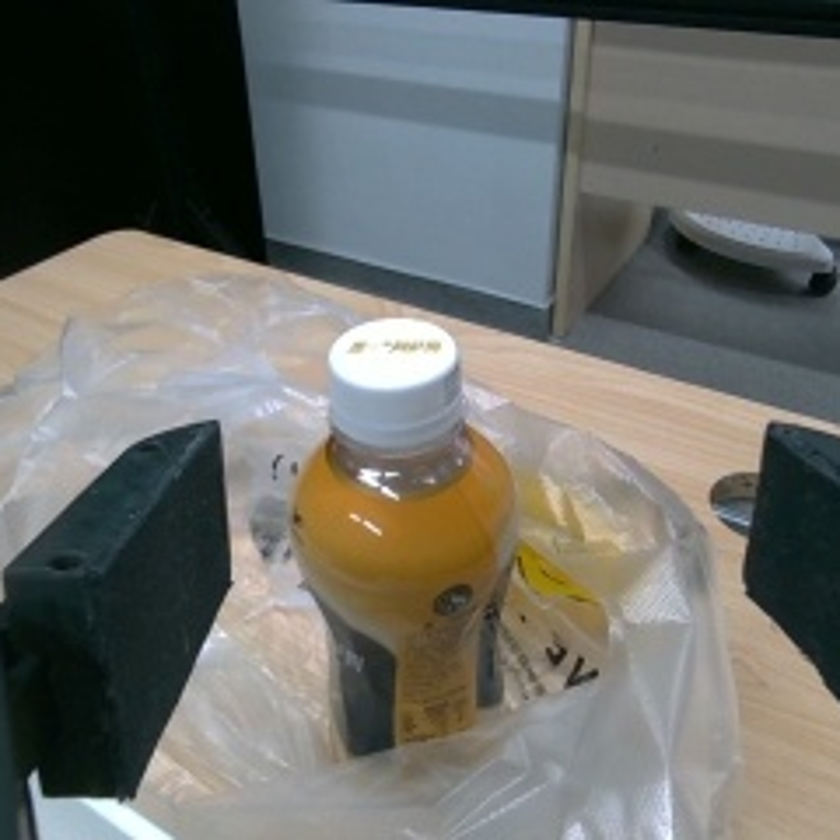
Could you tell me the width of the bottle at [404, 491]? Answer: About 0.054 m, judging by the image.
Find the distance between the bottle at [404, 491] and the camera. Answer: Looks like 0.174 m.
